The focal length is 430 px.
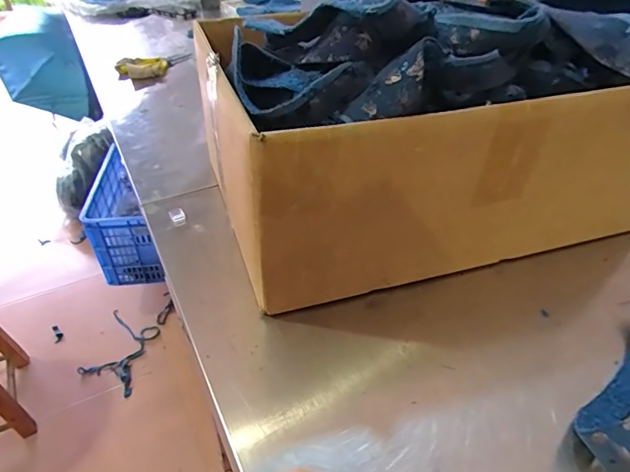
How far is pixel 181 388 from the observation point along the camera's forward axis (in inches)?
49.79

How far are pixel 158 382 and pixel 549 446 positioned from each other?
46.46 inches

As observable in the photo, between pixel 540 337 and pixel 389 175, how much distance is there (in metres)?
0.232

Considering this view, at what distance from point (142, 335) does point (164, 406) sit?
30.2 cm

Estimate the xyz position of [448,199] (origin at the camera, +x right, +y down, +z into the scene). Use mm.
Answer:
(125, -35, 416)

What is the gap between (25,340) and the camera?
4.476ft

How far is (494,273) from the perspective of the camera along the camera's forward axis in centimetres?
51.0

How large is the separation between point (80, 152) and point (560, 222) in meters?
1.831

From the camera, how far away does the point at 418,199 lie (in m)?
0.403

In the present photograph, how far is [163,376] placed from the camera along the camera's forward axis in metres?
1.299

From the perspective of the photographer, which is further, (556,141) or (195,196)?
(195,196)

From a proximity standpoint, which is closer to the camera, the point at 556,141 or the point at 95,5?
the point at 556,141

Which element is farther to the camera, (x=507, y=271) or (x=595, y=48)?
(x=507, y=271)

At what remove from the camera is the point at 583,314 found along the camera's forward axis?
0.470 meters

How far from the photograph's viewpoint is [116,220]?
1.213 m

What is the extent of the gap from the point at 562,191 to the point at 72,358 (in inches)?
57.62

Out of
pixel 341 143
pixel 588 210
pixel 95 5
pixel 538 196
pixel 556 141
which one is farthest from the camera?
pixel 95 5

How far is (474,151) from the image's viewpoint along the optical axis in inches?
15.20

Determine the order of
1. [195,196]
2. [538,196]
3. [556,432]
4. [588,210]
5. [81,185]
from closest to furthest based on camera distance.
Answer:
1. [556,432]
2. [538,196]
3. [588,210]
4. [195,196]
5. [81,185]

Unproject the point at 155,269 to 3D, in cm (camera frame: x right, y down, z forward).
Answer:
(-52.0, 10.8, 136.5)

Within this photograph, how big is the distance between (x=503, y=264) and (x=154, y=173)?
0.506 metres

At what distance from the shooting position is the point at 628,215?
555 mm

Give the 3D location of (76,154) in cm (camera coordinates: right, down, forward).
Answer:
(-102.2, -35.1, 176.7)
